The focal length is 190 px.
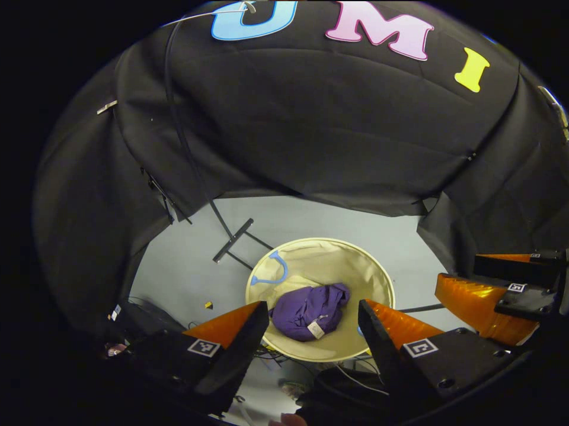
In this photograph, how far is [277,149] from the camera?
75.8cm

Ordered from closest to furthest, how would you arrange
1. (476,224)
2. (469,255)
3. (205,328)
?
(205,328) → (476,224) → (469,255)

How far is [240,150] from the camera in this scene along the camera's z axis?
0.78m

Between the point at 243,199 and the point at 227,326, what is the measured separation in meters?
0.97

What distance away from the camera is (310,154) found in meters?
0.76

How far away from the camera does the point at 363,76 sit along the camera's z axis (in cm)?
42.7

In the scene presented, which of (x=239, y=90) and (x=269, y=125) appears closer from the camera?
(x=239, y=90)

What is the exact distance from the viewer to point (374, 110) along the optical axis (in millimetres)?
540

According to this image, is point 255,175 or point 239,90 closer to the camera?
point 239,90

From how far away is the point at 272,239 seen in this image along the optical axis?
0.89 metres

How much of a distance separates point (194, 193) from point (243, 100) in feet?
2.17

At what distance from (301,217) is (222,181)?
472mm

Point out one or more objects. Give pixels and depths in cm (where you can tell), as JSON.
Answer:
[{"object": "round cream laundry hamper", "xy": [374, 269]}, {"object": "purple garment", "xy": [309, 311], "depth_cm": 45.6}]

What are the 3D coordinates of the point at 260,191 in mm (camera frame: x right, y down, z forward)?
(-133, -130, 1027)

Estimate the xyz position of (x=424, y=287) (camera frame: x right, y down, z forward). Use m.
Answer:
(0.755, 0.480, 0.763)

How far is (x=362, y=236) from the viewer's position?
3.050 feet

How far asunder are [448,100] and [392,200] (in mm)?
727

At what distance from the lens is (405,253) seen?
0.88 m
